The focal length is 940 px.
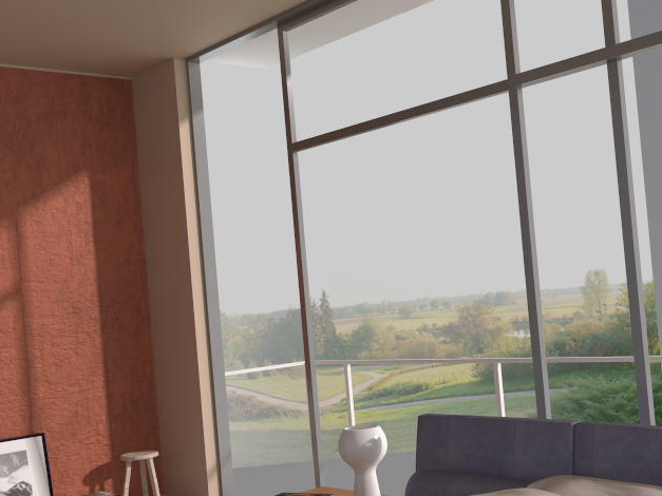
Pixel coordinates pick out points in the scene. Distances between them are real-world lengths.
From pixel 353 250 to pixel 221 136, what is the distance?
427 centimetres

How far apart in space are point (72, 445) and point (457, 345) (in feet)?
57.4

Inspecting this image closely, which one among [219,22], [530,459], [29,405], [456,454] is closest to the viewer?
[530,459]

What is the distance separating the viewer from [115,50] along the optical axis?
595cm

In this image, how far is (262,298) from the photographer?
23032mm

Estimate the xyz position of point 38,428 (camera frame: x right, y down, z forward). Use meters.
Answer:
(-1.83, 1.14, 6.00)

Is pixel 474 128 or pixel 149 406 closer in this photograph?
pixel 149 406

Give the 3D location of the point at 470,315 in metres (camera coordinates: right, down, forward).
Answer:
(3.45, 1.66, 22.96)

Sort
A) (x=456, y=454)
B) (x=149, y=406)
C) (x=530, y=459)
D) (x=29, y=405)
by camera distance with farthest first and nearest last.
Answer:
(x=149, y=406) → (x=29, y=405) → (x=456, y=454) → (x=530, y=459)

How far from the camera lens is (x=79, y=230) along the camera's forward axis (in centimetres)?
630

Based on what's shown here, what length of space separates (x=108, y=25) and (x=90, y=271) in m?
1.69

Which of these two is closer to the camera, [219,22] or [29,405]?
[219,22]

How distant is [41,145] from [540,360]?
145 inches

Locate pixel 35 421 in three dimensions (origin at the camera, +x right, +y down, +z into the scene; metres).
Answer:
(-1.85, 1.09, 5.99)

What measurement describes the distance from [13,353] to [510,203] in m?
18.4

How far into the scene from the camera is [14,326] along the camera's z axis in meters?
5.97

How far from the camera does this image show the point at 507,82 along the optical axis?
4.22 metres

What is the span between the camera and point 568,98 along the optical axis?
23.2m

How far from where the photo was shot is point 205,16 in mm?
5397

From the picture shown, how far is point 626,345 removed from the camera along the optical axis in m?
22.9

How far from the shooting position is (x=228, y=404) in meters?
22.9

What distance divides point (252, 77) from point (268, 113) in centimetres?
97

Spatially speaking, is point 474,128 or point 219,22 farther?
point 474,128
